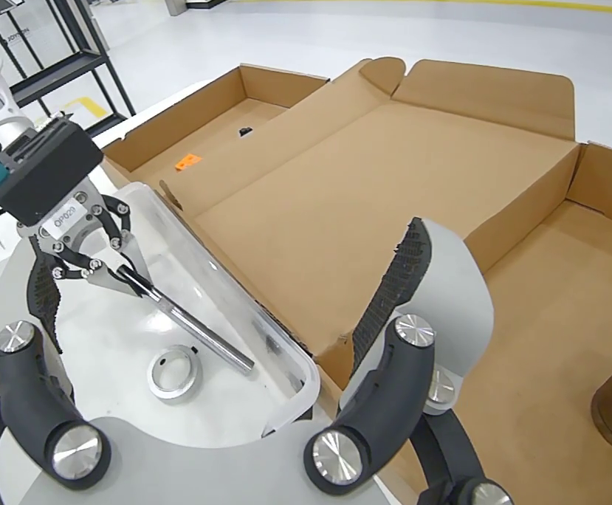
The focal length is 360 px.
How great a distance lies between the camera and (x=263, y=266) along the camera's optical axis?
12.57 inches

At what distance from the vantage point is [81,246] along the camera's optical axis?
27.1 centimetres

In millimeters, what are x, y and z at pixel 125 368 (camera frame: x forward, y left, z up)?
(334, 180, -118)

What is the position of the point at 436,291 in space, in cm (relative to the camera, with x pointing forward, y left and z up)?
(9.3, -3.0, -1.0)

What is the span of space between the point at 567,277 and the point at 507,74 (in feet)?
0.659

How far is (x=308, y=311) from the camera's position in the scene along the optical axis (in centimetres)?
28.4

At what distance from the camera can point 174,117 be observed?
57.1cm

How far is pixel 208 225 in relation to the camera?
368mm

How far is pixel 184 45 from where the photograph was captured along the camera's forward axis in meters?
3.064

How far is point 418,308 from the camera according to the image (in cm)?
9.2

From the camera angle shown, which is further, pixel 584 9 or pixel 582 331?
pixel 584 9

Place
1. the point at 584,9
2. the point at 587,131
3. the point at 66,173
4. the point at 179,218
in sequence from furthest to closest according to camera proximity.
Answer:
the point at 584,9 > the point at 587,131 > the point at 179,218 > the point at 66,173

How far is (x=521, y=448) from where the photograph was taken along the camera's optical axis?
0.879 ft

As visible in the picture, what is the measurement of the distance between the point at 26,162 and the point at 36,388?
0.566 feet

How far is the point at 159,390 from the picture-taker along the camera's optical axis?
308 mm

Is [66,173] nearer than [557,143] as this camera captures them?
Yes

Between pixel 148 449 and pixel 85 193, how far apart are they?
0.274m

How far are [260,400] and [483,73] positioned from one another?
0.392 meters

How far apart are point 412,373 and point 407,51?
241.7cm

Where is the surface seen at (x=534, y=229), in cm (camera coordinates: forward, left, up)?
(37.3, -21.1, 2.1)

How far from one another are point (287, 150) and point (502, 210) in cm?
22.9

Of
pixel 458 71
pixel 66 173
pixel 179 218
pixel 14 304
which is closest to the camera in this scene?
pixel 14 304

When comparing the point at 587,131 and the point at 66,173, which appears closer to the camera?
the point at 66,173
